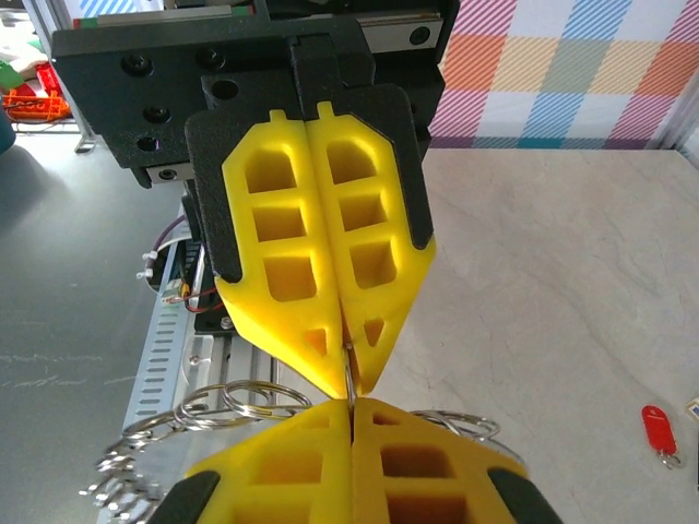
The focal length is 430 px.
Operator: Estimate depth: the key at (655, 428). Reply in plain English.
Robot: The key at (655, 428) appears at a camera distance of 16 in.
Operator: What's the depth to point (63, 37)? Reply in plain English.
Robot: Seen from the camera, point (63, 37) lies at a depth of 4 in.
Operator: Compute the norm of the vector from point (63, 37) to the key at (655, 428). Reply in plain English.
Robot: As the crow flies, point (63, 37) to the key at (655, 428) is 21 in.
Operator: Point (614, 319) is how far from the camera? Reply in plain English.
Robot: The distance from the camera to point (614, 319) is 20 in.
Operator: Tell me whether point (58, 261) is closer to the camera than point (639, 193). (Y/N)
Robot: Y
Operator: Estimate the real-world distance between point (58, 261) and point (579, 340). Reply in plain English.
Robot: Measured in 3D, the distance from point (58, 261) to point (579, 340) is 24 in.
